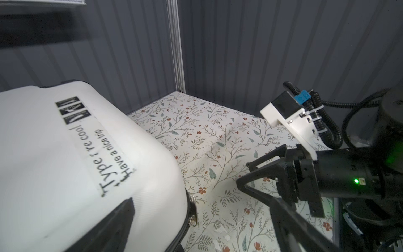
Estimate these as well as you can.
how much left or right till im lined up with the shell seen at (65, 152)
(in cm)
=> Left 13.3 centimeters
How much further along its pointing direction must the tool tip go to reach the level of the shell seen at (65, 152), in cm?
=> About 5.3 centimeters
